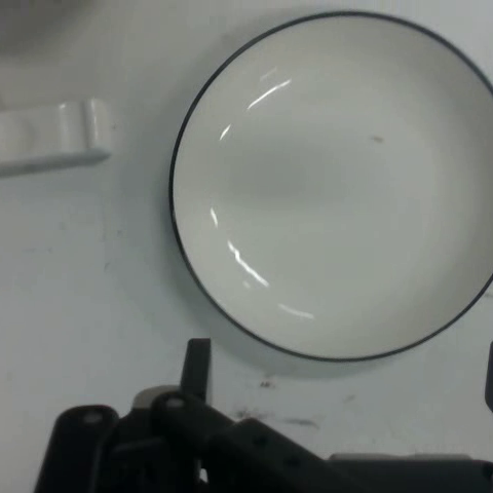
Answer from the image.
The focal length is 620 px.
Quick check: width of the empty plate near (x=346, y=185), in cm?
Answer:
Approximately 18.4 cm.
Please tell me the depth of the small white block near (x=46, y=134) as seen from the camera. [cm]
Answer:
Approximately 35.8 cm.
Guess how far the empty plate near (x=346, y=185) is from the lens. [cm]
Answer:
Approximately 34.6 cm.
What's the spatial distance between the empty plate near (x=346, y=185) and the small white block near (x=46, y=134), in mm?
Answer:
Approximately 173 mm.
